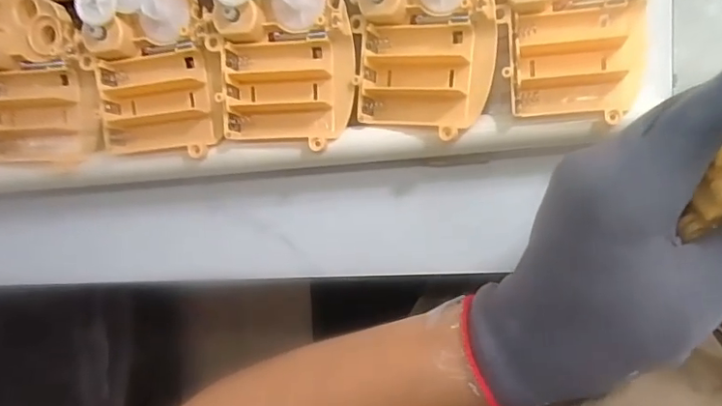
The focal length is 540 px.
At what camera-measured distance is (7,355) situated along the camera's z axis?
772mm

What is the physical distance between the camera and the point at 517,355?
18.5 centimetres

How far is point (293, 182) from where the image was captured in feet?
1.066

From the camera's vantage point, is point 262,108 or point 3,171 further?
point 3,171

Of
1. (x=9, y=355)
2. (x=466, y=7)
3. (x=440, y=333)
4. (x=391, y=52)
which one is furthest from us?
(x=9, y=355)

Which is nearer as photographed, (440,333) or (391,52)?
(440,333)

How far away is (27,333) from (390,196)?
2.311 ft

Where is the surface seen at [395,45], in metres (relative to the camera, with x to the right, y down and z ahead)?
(0.020, -0.082, 0.296)

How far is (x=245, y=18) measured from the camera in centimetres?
29.7

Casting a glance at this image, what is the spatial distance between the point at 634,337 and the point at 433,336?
0.264 feet

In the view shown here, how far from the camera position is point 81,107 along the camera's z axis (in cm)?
33.5

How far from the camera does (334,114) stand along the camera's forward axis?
0.301 metres

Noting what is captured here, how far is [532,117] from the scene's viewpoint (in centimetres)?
27.6

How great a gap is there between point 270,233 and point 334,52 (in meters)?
0.112

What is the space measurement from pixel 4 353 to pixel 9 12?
596 millimetres

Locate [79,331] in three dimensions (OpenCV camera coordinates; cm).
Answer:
(-42.7, 20.1, 87.4)

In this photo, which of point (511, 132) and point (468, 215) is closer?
point (511, 132)

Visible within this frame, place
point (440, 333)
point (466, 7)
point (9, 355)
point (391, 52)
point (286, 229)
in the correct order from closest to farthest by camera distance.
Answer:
point (440, 333), point (466, 7), point (391, 52), point (286, 229), point (9, 355)

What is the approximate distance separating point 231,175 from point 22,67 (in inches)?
5.22

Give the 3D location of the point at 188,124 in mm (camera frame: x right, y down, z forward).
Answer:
(-93, -42, 319)

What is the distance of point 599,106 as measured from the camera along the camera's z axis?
0.876 ft

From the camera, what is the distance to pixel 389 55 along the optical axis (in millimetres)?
296

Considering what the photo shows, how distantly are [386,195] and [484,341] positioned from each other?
137 millimetres
